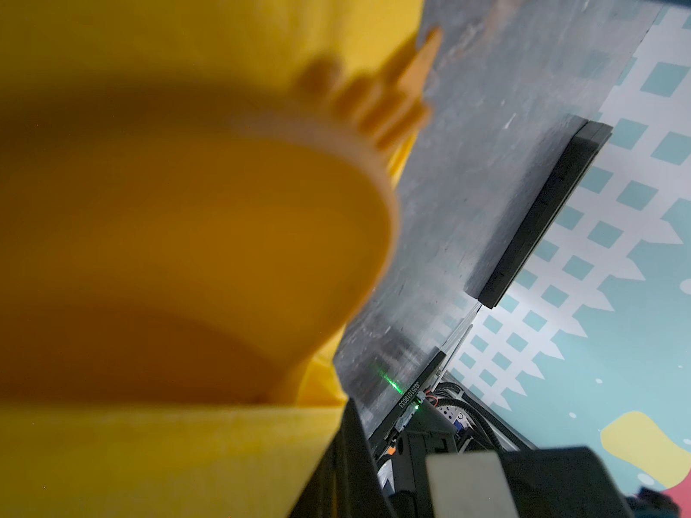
### Need the closer of the spot at (439, 98) and the spot at (486, 358) to the camera.
The spot at (439, 98).

### Which is closest to the camera between the spot at (480, 407) and the spot at (516, 105)?
The spot at (516, 105).

### closer one? the spot at (463, 497) / the spot at (513, 293)
The spot at (463, 497).

### Range to the spot at (528, 49)? Roughly is fine.
Around 9 cm.

### Tell me how far it is between the spot at (480, 407) and the spot at (439, 98). Roughly is fine.
Around 75 cm.

### How far is it from the spot at (513, 293) over to the spot at (528, 49)? Roughly is fine.
Around 55 cm.

